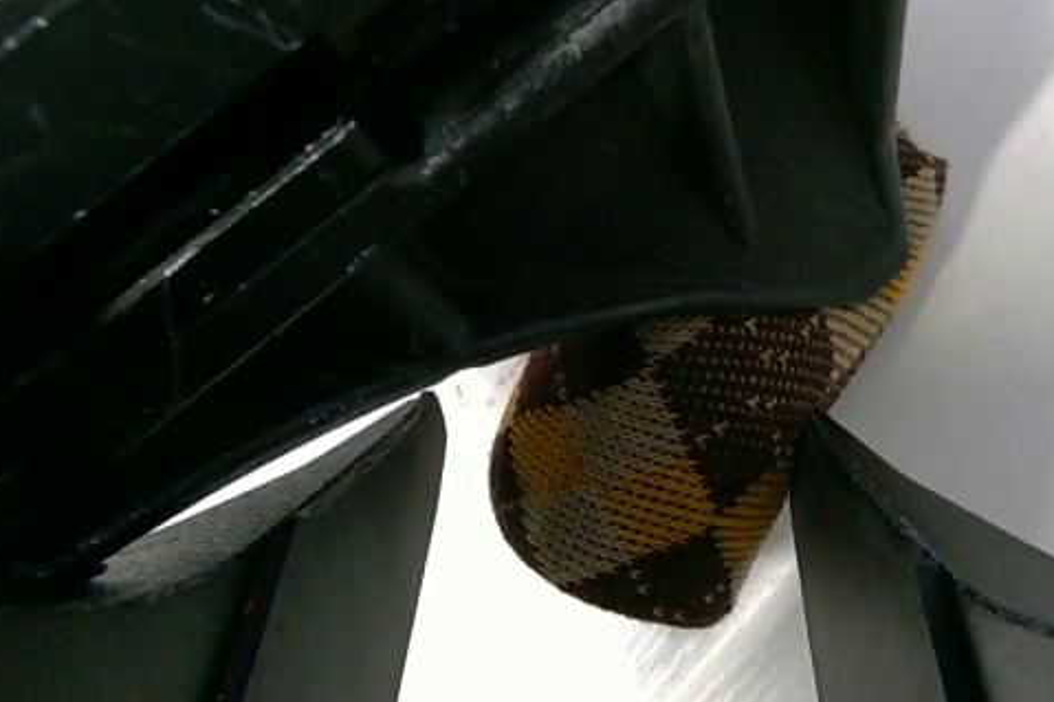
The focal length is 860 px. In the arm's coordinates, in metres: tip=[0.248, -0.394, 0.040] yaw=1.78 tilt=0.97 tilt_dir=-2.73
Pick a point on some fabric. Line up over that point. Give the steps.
Fabric: pixel (645, 441)
Where the gripper would land: (616, 422)
Error right in the picture: about 0.012 m
Error up in the picture: about -0.001 m
Picture right, in the arm's axes = (cos(yaw), sin(yaw)) = (cos(1.78), sin(1.78)) = (-0.208, 0.978)
Picture up, in the arm's axes = (-sin(yaw), cos(yaw)) = (-0.978, -0.208)
Move = error right * picture right + error up * picture up = 0.012 * (-0.208, 0.978) + (-0.001) * (-0.978, -0.208) = (-0.002, 0.012) m
Goal = tip + move = (0.248, -0.394) + (-0.002, 0.012) = (0.246, -0.382) m
Distance to move = sqrt((-0.002)^2 + 0.012^2) = 0.012 m
Lined up before the move (within 0.02 m)? 0.012 < 0.02, so yes
